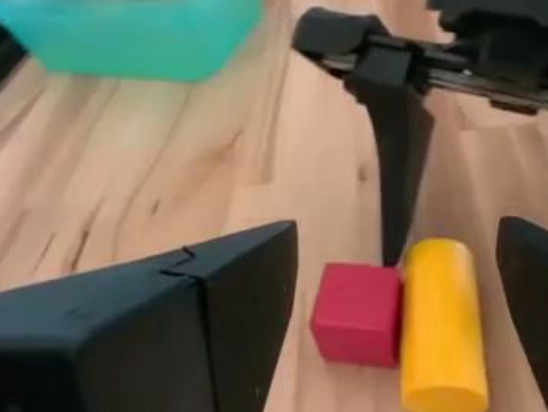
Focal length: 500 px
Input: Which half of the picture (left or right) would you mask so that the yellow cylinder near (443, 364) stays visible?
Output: Left.
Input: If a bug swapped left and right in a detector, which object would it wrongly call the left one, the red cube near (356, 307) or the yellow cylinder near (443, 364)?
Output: The yellow cylinder.
